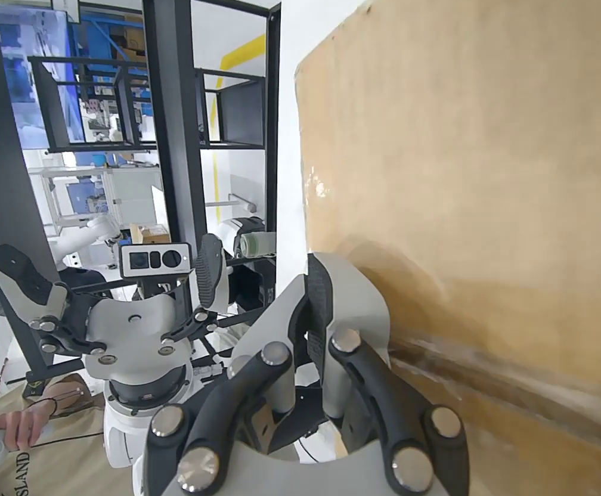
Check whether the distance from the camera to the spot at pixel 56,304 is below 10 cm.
No.
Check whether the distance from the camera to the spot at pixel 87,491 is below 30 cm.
No.
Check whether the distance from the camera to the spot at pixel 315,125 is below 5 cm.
No.
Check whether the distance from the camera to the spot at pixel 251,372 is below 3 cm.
No.
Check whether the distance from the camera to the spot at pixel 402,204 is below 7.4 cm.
No.
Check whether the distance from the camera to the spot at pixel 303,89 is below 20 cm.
Yes.
